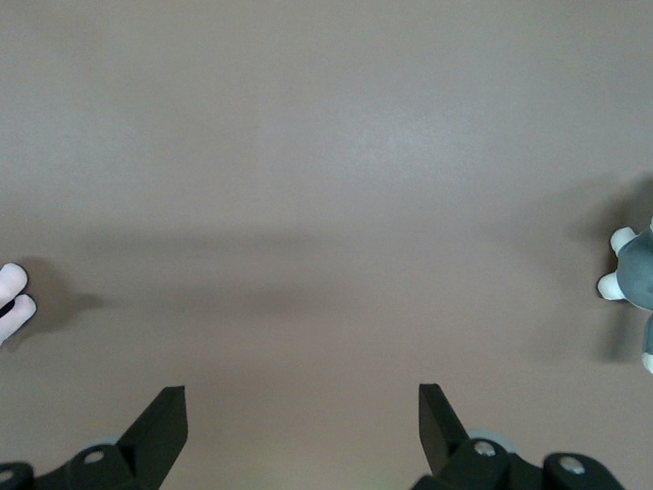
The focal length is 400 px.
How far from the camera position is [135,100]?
0.58m

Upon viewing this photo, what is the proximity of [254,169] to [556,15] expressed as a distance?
475 millimetres

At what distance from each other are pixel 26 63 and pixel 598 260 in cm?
89.9

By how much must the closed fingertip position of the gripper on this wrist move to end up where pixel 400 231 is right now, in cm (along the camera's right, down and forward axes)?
(11.8, -8.3, 43.2)

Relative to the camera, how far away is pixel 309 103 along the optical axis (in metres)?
0.57

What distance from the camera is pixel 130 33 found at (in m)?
0.56

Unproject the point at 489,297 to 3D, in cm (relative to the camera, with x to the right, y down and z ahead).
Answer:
(24.8, 7.9, 60.9)

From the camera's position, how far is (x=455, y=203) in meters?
0.59

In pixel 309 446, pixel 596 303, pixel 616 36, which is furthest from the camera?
pixel 309 446

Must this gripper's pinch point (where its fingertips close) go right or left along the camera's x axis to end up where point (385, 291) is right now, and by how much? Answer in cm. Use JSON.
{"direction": "right", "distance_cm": 9.8}

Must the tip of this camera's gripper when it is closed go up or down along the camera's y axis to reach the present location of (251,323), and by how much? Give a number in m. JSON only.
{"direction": "down", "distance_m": 0.061}

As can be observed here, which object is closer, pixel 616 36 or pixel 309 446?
pixel 616 36

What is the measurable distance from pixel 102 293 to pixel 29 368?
188 millimetres

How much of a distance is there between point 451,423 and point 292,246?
1.631 ft

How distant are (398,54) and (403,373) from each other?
0.48 metres

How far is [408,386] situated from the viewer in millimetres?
636

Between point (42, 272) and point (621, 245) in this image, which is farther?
point (42, 272)

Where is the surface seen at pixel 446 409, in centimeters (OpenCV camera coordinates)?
(3.7, 5.2, 12.5)

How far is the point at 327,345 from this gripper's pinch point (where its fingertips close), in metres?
0.47

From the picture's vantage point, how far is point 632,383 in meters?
0.62

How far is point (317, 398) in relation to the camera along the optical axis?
0.64 metres

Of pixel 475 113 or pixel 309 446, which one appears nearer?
pixel 475 113

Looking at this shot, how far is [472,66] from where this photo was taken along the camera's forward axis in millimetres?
556

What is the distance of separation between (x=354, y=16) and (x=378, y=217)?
0.935 ft

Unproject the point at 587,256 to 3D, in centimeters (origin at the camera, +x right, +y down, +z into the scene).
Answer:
(39.2, 1.5, 59.4)

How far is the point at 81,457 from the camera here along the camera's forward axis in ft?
0.33

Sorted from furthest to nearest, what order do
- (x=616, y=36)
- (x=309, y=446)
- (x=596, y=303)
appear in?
1. (x=309, y=446)
2. (x=596, y=303)
3. (x=616, y=36)
